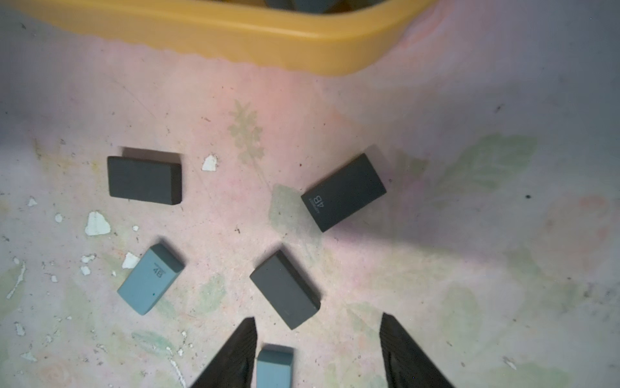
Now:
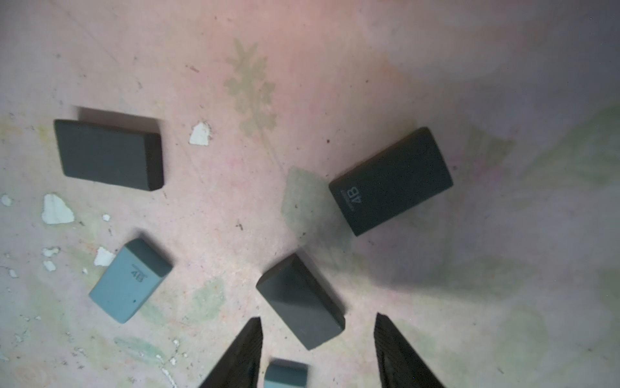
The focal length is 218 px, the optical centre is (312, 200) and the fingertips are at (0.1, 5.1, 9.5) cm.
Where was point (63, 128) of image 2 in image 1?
[113, 161]
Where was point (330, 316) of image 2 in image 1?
[307, 298]
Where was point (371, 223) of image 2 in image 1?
[332, 222]
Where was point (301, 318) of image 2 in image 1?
[285, 301]
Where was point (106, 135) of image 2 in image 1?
[144, 166]
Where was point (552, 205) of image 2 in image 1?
[462, 204]
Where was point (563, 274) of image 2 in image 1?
[481, 257]
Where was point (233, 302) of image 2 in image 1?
[232, 294]
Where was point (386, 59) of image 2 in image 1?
[336, 110]
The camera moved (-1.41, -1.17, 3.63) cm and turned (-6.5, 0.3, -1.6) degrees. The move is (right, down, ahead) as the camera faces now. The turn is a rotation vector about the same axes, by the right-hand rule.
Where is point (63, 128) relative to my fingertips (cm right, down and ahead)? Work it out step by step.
Match in image 1: (113, 161)
Lens distortion: small
Without the rotation = (113, 161) rotated by (6.5, -0.3, 1.6) degrees = (107, 129)
Disparity in x = 107 - 63 = 44 px
Pixels from centre = 107 - 312 = -205 px
Depth = (focal length · move right - pixels from centre · move ahead) / disparity = (218 · (-1.41) - (-205) · 3.63) / 44 = (-307.38 - (-744.15)) / 44 = 436.77 / 44 = 9.9 cm
Right of the camera ≈ -11.4 cm
Down from the camera ≈ -3.1 cm
Offset = (right, down, depth) - fingertips = (-11.4, -3.1, 9.9) - (0.1, 5.1, 9.5) = (-11.5, -8.2, 0.4) cm
Between the fingers? no
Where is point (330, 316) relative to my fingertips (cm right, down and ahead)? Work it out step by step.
Match in image 1: (307, 298)
Lens distortion: small
Without the rotation = (307, 298) rotated by (6.5, -0.3, 1.6) degrees = (304, 269)
Disparity in y = 269 - 316 = -47 px
Pixels from centre = 269 - 200 = 69 px
Depth = (focal length · move down - pixels from centre · move ahead) / disparity = (218 · (-1.17) - 69 · 3.63) / (-47) = (-255.06 - 250.47) / (-47) = -505.53 / (-47) = 10.8 cm
Right of the camera ≈ 0.9 cm
Down from the camera ≈ 5.3 cm
Offset = (right, down, depth) - fingertips = (0.9, 5.3, 10.8) - (0.1, 5.1, 9.5) = (0.8, 0.2, 1.3) cm
Between the fingers? maybe
